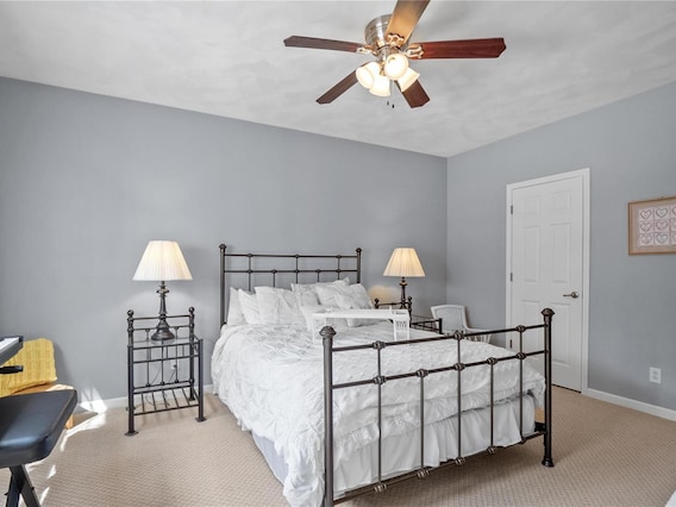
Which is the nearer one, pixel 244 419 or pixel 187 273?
pixel 244 419

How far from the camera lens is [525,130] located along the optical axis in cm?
436

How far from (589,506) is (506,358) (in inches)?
31.6

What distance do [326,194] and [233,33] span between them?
7.06 ft

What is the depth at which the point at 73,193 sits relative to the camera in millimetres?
3233

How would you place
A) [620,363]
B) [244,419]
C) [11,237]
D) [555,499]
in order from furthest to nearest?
[620,363], [11,237], [244,419], [555,499]

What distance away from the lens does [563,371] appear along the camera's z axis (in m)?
4.08

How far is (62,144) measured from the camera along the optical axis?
10.5 ft

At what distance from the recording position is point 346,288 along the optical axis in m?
3.92

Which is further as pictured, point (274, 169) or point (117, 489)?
point (274, 169)

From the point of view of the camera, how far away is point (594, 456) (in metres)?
2.64

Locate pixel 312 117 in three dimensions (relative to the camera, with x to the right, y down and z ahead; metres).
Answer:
(-0.26, -1.34, 3.89)

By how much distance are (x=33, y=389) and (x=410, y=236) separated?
4.03 m

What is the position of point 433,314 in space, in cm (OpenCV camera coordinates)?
(114, 74, 480)

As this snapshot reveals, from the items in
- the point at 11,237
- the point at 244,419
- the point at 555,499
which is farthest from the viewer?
the point at 11,237

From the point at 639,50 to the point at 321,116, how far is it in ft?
8.10

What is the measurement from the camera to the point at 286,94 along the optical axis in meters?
3.37

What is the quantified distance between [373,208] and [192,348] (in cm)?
258

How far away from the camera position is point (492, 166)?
4.81 m

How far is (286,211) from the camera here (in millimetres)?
4183

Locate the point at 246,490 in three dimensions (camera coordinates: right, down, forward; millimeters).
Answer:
(-509, 1323, 2193)

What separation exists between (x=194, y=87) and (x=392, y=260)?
8.56 ft

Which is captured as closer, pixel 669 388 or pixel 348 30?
pixel 348 30
